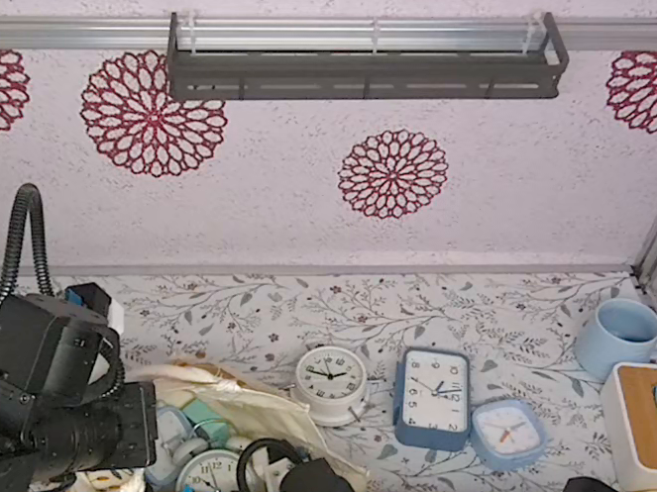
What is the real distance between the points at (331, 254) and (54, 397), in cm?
84.9
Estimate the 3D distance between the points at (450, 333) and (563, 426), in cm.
21.8
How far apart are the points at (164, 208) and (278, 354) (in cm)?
30.1
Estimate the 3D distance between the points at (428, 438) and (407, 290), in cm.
29.8
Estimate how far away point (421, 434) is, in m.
1.014
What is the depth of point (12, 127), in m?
1.067
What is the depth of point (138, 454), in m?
0.560
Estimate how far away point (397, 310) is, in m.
1.187
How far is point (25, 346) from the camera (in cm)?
45.0
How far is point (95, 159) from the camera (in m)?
1.108
